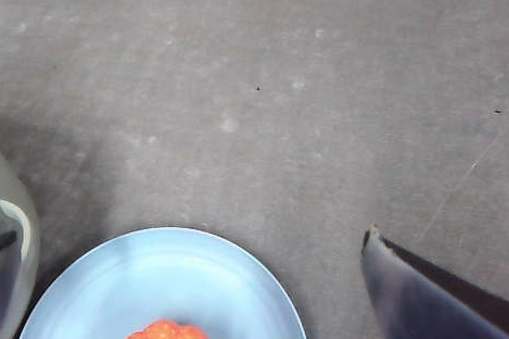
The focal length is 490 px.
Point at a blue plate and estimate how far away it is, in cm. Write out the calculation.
Location: (180, 275)
Edge pixels: (28, 319), (298, 319)
Size in the image = 298 − 28 = 270 px
Real size ≈ 19.0 cm
Depth = focal length × real size / size in the image = 490 × 19.0 / 270 = 34.5 cm
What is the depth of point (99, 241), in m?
0.41
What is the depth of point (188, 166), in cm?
44.7
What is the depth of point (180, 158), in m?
0.45
